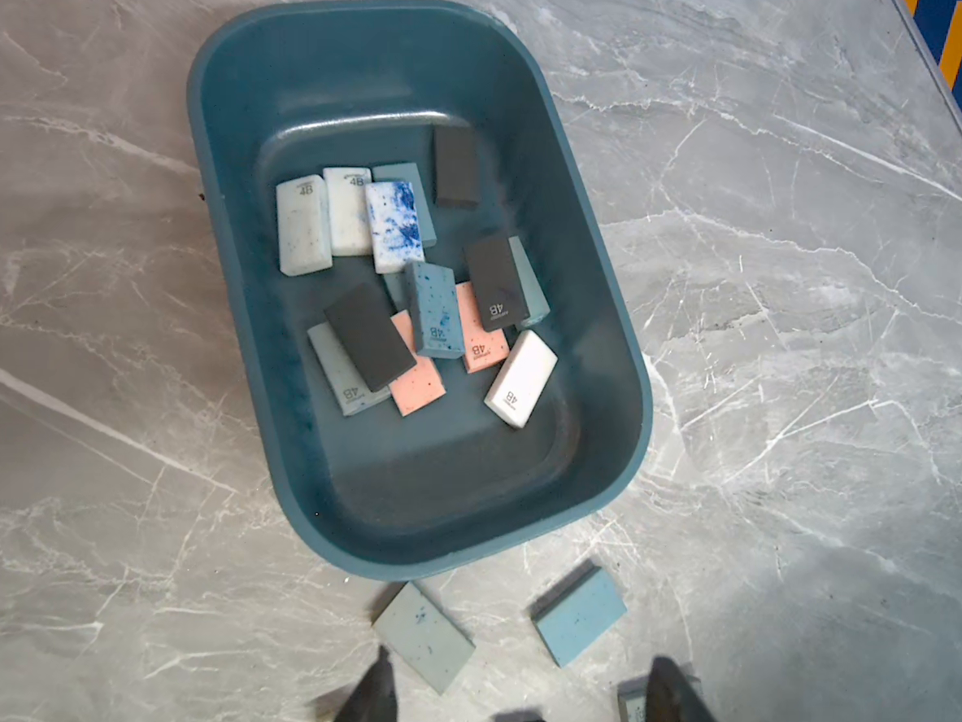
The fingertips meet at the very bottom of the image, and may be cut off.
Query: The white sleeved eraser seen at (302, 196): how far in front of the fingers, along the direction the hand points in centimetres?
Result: 22.5
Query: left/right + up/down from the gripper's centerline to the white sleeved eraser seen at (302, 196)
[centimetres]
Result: 11.4 to the left; 4.0 up
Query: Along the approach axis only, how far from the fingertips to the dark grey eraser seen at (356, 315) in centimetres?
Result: 18.6
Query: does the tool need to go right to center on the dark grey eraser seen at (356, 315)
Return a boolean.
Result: False
